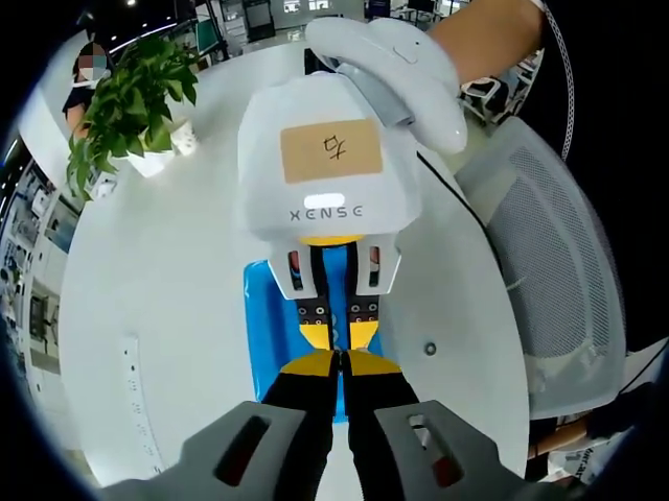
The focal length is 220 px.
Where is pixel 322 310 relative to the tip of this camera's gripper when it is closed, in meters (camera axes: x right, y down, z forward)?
(-0.015, -0.018, 0.032)

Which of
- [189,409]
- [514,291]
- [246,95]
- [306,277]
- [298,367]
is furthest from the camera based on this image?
[246,95]

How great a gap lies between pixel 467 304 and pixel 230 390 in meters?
0.311

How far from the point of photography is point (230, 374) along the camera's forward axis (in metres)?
0.212

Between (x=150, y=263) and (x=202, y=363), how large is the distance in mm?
205

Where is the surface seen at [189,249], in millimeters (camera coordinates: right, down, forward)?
(-230, -3, 286)

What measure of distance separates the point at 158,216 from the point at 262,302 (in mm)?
307

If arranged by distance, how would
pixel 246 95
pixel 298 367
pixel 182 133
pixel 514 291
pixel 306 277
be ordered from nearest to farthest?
pixel 298 367, pixel 306 277, pixel 514 291, pixel 182 133, pixel 246 95

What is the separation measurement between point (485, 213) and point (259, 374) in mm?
392

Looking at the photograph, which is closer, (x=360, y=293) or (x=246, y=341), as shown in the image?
(x=360, y=293)

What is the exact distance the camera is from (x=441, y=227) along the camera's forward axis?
288mm

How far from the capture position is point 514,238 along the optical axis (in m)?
0.262

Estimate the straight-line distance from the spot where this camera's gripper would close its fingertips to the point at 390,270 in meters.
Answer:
0.060

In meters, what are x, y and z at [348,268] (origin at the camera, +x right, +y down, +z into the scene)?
(0.007, 0.012, 0.150)

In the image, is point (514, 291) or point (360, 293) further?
point (514, 291)

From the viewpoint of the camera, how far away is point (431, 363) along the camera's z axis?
21.3 cm

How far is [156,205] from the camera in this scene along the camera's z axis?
33.4 cm

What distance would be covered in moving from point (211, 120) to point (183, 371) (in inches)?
23.56

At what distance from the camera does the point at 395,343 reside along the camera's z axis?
0.226 meters

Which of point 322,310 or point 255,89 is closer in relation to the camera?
point 322,310

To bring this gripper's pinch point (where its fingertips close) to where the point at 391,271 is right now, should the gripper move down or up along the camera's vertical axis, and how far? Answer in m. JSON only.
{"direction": "up", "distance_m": 0.045}

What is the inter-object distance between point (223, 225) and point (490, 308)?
397 millimetres

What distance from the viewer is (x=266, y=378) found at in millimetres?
183

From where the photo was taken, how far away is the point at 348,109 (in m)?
0.050

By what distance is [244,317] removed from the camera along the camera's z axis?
0.798 feet

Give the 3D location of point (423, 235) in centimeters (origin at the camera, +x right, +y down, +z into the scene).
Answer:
(11.5, -2.2, 28.3)

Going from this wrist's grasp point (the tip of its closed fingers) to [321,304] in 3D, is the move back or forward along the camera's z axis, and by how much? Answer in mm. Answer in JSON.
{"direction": "forward", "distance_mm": 31}
